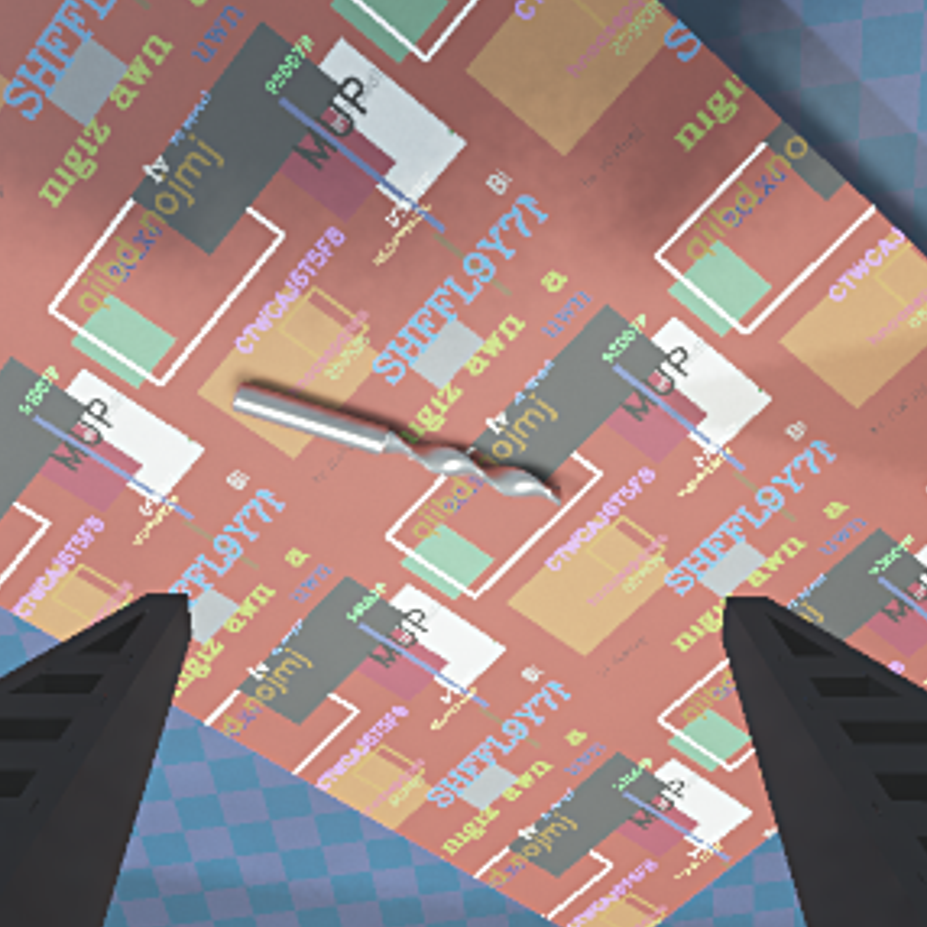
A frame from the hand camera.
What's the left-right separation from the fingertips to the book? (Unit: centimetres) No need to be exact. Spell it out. Left one centimetre.
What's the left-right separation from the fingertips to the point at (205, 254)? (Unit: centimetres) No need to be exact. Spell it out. Left four centimetres.
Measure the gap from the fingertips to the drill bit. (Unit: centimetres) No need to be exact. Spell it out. Six centimetres.
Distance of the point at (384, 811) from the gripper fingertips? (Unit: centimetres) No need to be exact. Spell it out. Twelve centimetres.
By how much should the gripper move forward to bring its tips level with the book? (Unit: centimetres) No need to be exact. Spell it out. Six centimetres.
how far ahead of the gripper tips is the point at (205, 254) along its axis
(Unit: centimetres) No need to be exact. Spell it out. Six centimetres.
